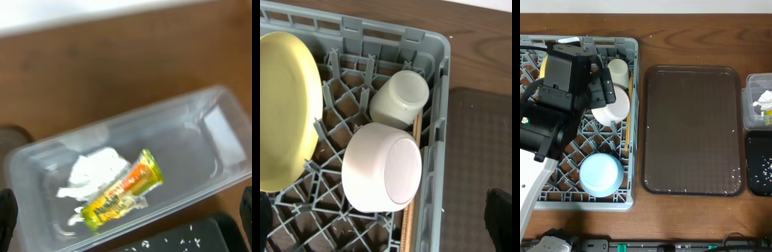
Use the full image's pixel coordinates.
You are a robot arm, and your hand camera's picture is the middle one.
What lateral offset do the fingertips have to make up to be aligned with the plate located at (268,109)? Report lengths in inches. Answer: My estimate is 5.0 inches to the left.
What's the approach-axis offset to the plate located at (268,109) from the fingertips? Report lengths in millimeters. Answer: Looks like 195 millimeters.
